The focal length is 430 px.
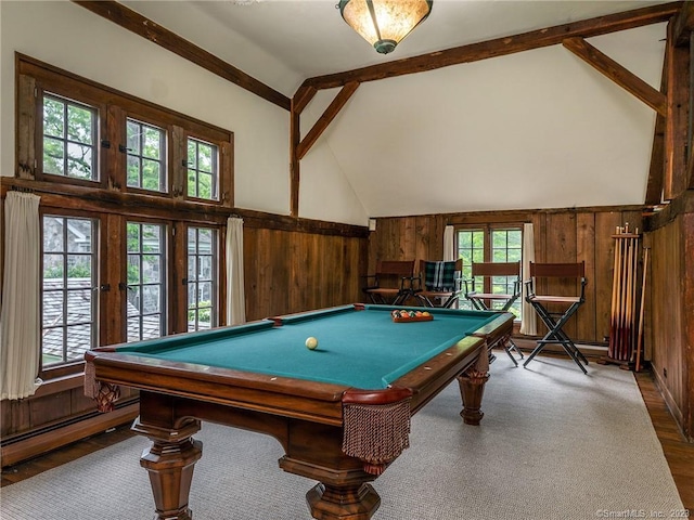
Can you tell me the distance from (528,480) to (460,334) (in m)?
0.84

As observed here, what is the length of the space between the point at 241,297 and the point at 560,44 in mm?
3896

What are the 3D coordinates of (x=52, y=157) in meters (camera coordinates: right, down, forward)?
(-1.96, -0.68, 2.85)

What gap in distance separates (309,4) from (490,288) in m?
4.33

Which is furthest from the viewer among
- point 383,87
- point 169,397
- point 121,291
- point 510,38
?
point 383,87

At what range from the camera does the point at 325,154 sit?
19.4ft

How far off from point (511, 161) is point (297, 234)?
9.22 feet

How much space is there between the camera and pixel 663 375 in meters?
3.82

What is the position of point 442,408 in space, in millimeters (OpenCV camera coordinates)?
(770, 1197, 3432)

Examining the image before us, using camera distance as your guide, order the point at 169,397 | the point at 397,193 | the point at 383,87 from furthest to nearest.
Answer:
the point at 397,193, the point at 383,87, the point at 169,397

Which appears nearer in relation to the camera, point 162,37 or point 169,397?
point 169,397

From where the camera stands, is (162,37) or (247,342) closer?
(247,342)

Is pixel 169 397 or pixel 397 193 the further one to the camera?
pixel 397 193

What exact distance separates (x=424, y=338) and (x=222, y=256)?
255 cm

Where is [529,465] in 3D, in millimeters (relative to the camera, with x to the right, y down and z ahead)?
(1052, 1184, 2463)

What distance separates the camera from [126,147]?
331cm

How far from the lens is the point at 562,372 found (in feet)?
14.9

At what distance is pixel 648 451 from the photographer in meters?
2.65

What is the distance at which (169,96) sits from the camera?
12.0ft

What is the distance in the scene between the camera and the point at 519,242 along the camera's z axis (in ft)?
19.7

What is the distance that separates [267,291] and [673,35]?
4.41 meters

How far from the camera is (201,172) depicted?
4.03 meters

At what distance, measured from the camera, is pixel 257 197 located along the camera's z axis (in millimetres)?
4660
